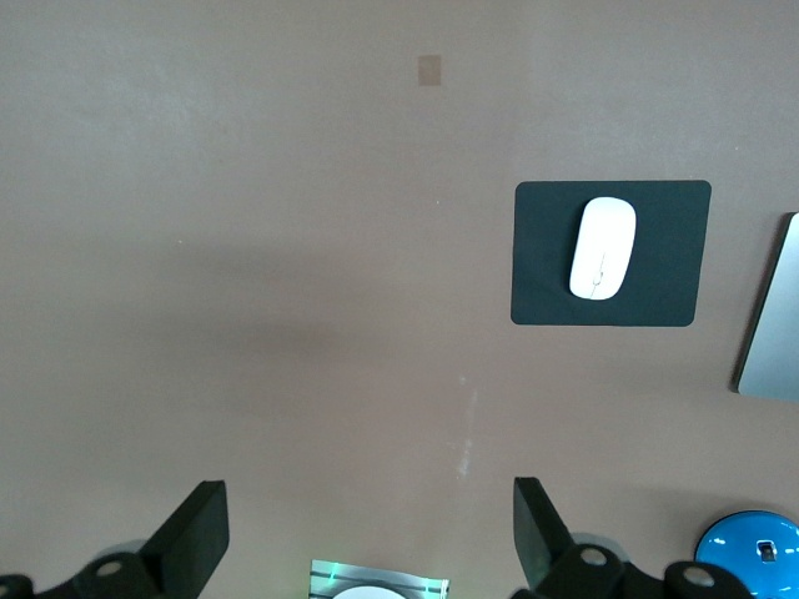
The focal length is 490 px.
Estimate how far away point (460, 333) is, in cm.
57.5
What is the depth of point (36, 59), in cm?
54.0
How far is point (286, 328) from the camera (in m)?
0.592
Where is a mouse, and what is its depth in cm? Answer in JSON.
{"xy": [606, 237], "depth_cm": 51.8}
